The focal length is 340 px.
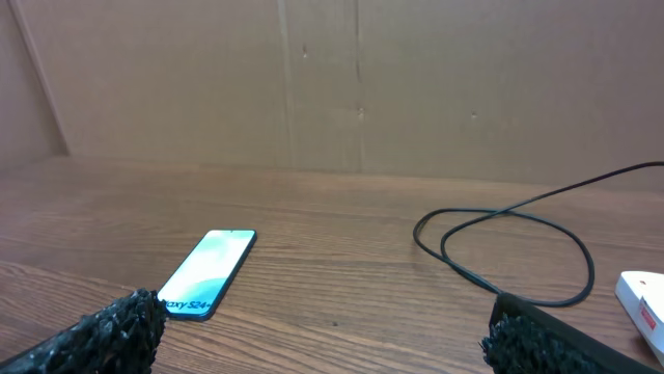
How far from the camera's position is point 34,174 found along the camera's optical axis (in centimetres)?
80.7

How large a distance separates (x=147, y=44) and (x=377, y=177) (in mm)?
552

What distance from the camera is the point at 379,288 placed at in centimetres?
36.5

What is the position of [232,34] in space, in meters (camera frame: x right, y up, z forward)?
(-0.182, 0.284, 0.633)

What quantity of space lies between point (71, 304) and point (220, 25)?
514 mm

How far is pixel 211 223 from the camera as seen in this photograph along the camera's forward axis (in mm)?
523

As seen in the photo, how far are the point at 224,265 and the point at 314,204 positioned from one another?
0.189 m

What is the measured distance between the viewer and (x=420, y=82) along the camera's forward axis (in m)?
0.559

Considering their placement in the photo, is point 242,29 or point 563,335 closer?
point 563,335

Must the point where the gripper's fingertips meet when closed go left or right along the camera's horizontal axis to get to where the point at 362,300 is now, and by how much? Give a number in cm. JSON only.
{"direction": "right", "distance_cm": 3.5}

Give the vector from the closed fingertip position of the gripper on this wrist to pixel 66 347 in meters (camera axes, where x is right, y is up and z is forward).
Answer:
(-0.049, 0.005, -0.033)

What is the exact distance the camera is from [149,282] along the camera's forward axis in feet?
1.327

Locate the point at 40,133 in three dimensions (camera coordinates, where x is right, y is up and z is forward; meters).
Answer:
(-0.778, 0.140, 0.900)

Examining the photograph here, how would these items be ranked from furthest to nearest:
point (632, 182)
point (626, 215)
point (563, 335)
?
point (632, 182) > point (626, 215) > point (563, 335)

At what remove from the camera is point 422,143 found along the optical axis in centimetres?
59.8

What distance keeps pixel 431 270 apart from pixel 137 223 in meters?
0.453

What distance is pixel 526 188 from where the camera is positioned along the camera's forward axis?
54.4 centimetres

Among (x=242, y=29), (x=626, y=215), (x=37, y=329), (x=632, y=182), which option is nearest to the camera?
(x=37, y=329)

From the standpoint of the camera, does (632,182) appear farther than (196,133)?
No

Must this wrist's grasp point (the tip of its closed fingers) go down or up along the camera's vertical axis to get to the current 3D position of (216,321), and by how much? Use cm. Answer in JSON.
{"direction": "down", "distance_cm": 10.3}

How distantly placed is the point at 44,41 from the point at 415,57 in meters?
0.864

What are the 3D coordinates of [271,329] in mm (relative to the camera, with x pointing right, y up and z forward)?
(-56, -139, 324)

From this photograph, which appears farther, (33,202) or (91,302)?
(33,202)

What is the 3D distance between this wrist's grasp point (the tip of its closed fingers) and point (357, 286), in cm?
28.8

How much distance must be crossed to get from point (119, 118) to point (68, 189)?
0.205 meters

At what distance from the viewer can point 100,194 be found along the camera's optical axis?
0.662 m

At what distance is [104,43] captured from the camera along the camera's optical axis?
2.415ft
